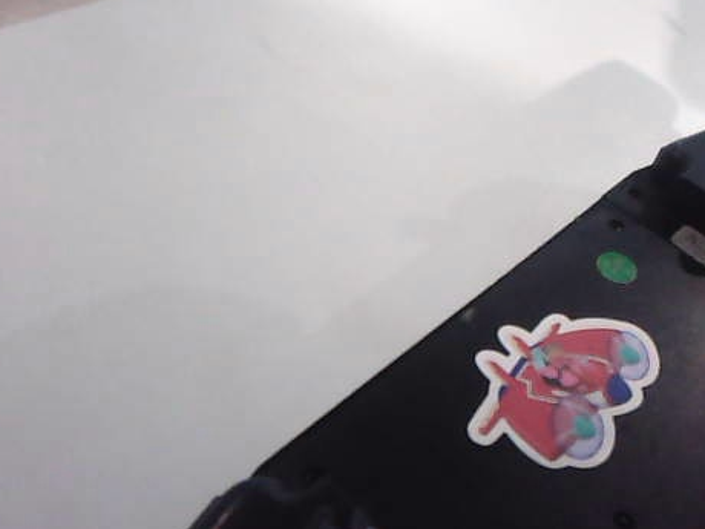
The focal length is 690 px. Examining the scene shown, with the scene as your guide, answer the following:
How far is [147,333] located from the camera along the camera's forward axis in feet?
0.541

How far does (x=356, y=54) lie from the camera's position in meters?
0.234

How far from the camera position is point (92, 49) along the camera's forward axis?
0.689 ft

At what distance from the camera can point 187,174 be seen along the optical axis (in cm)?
19.3

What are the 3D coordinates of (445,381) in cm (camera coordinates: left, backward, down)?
(-1.9, -14.3, 2.4)

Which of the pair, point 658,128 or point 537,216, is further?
point 658,128

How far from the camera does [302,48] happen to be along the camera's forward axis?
0.756 ft

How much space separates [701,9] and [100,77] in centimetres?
25.0

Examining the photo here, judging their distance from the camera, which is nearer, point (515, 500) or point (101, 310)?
point (515, 500)

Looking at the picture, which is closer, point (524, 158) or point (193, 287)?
point (193, 287)

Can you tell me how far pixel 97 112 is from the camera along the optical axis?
198mm

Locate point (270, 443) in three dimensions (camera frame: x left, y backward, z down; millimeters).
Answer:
(18, -157, 40)

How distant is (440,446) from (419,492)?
10 mm

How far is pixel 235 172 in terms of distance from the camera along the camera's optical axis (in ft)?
0.645

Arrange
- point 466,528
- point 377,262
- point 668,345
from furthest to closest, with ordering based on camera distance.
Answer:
point 377,262
point 668,345
point 466,528

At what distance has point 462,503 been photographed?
127mm

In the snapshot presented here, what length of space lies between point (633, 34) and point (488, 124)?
0.096 m

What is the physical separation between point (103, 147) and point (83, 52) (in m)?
0.037

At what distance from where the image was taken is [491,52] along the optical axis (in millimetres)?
250

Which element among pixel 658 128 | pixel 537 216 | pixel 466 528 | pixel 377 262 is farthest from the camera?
pixel 658 128

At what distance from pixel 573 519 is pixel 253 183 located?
0.391 feet

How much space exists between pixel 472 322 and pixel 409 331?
29 mm

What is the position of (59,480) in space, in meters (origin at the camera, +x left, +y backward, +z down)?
(0.058, -0.144, 0.043)
